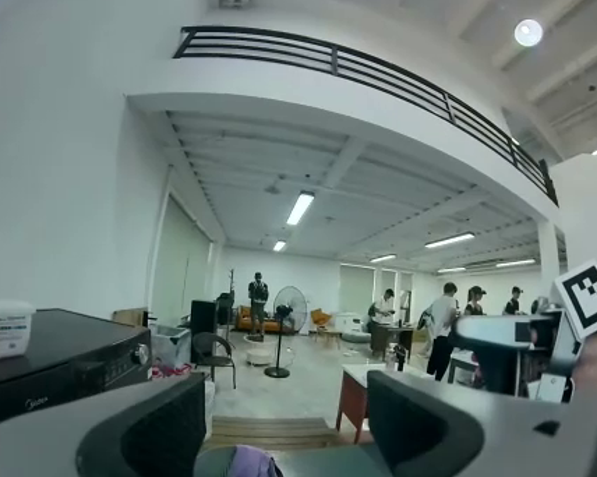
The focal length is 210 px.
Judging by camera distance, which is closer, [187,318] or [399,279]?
[187,318]

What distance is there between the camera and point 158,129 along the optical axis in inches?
72.04

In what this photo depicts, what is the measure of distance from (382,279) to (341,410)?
4441 mm

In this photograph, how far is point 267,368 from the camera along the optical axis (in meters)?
3.107

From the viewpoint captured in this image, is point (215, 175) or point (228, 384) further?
point (215, 175)

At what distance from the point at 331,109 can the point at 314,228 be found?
3329 millimetres

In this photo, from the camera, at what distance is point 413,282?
5231 millimetres

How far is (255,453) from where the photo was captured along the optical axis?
24.23 inches

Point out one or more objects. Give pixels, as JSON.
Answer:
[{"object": "washing machine", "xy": [41, 361]}]

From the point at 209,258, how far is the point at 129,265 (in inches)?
139.04

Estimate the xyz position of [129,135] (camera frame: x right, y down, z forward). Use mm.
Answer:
(-1428, -940, 1460)

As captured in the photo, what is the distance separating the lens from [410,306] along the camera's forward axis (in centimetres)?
499.7

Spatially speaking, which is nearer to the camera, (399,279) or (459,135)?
(459,135)

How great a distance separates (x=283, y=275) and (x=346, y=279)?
65.40 inches

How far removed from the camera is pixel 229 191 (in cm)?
355.2

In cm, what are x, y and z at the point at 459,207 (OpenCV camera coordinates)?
(262.5, -58.8, 303.5)

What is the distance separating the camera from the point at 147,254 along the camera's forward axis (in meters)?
2.044

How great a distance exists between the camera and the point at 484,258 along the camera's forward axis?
4653mm
